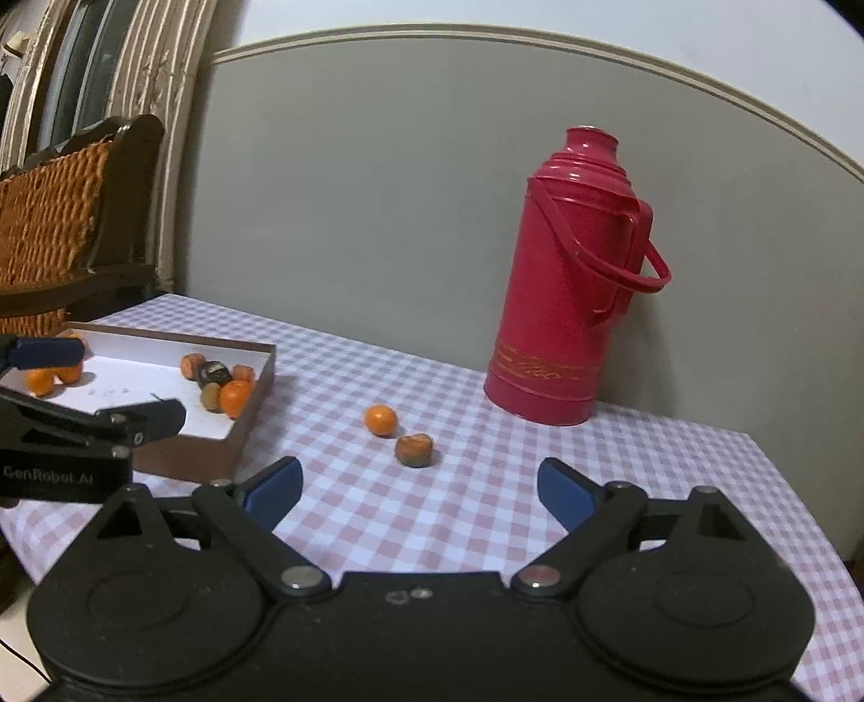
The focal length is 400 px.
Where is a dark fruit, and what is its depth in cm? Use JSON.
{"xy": [214, 371], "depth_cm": 40.0}
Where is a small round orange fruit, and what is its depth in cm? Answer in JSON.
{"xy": [379, 418], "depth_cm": 39.5}
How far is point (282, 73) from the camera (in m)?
0.591
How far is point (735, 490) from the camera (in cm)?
37.0
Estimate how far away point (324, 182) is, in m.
0.636
